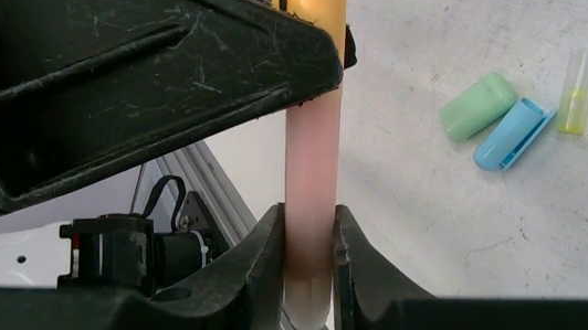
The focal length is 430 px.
> Tell me the width of the green highlighter in the real world. [millimeters]
23mm
> How long is the green highlighter please?
[A] 24mm
[B] 42mm
[B] 42mm
